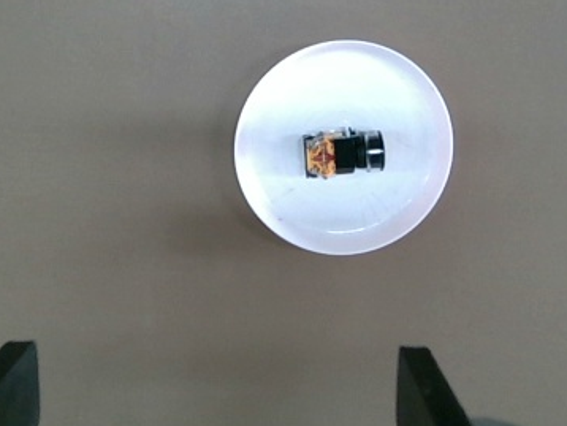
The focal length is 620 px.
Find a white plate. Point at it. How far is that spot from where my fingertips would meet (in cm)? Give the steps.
Where the fingertips would meet: pixel (223, 361), depth ≈ 16.4 cm
White plate: pixel (334, 84), depth ≈ 51.6 cm
Ahead = object depth - fingertip depth = 51.6 - 16.4 = 35.2 cm
Right of the fingertips ≈ 7.1 cm
Down from the fingertips ≈ -10.5 cm
Total distance = √(ahead² + right² + down²) = √(35.2² + 7.1² + (-10.5)²) = 37.4 cm
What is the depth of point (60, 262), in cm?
54.7
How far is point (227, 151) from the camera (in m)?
0.532
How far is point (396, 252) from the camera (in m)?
0.552
